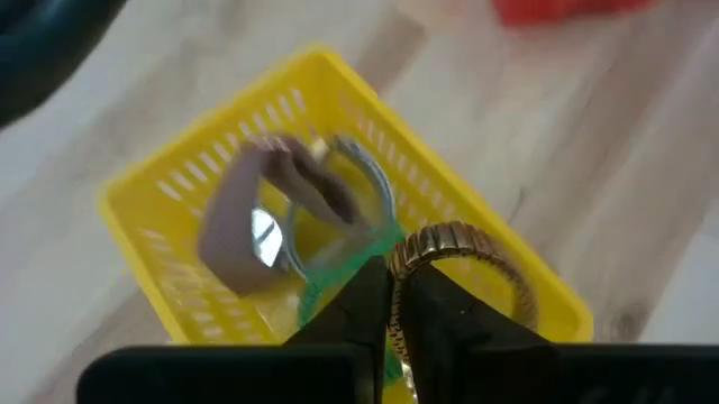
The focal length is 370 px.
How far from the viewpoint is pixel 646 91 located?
0.677 feet

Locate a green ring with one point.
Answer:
(349, 269)

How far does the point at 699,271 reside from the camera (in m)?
0.17

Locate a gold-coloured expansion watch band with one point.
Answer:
(456, 241)

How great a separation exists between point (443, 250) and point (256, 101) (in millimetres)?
106

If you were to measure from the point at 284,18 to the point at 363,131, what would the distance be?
0.13 meters

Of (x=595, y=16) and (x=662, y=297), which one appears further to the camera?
(x=595, y=16)

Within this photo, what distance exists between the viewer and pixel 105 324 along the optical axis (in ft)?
0.59

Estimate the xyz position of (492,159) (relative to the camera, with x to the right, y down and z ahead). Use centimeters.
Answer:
(7.1, -2.5, 19.8)

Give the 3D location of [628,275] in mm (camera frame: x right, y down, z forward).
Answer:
(130, 34, 175)

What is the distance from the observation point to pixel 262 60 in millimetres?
226

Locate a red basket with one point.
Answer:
(561,9)

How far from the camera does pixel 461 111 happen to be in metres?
0.21

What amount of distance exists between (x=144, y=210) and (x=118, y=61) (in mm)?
141

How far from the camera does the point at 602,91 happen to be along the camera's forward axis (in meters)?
0.21

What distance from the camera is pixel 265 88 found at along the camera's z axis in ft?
0.50

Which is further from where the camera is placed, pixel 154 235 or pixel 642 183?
pixel 642 183

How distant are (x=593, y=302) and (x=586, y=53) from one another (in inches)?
5.78

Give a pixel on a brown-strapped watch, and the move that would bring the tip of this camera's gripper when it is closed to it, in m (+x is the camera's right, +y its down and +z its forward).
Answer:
[253, 219], offset (-0.046, -0.014, 0.011)

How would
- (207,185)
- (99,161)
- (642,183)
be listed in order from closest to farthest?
(207,185) → (642,183) → (99,161)

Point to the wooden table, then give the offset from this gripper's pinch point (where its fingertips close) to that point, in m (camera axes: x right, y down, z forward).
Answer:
(584,146), offset (0.112, -0.051, 0.088)

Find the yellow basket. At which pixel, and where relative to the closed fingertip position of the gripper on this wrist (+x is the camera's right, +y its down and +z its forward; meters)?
[167,184], offset (-0.093, -0.028, 0.046)

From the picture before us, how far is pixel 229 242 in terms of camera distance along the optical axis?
123mm
